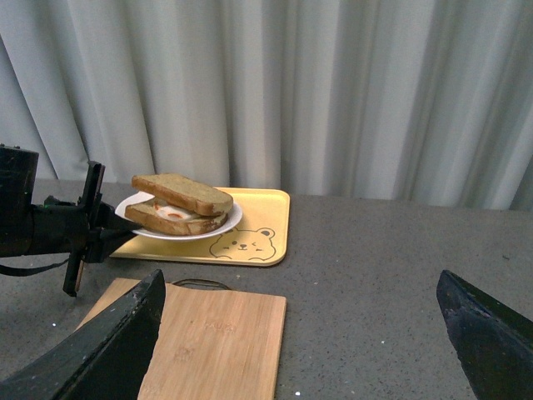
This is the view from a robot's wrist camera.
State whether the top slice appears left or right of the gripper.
left
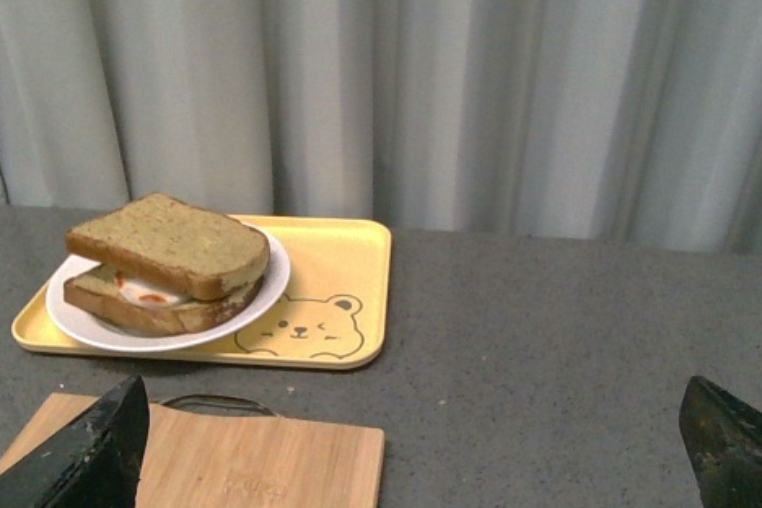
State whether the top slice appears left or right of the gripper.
left
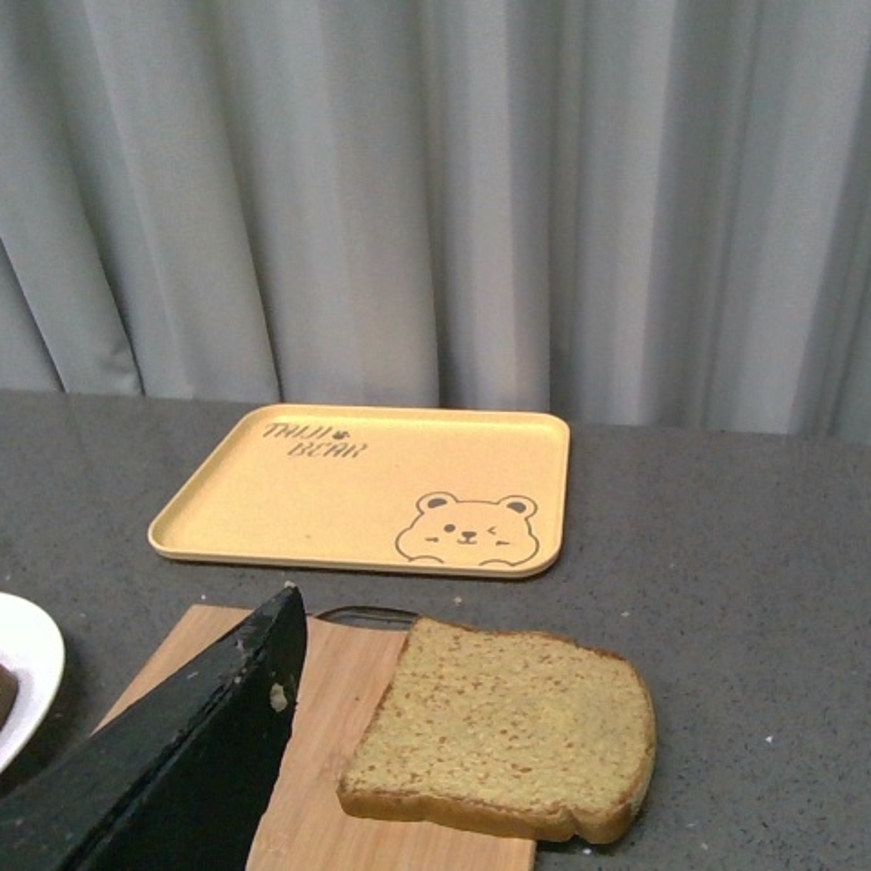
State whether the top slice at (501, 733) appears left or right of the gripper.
left
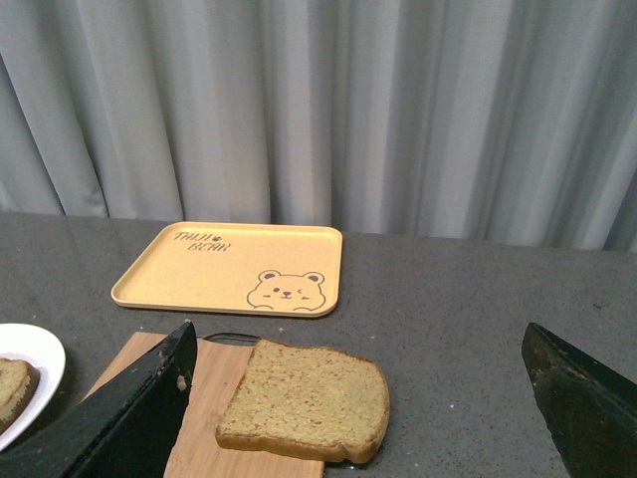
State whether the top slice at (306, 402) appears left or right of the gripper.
left
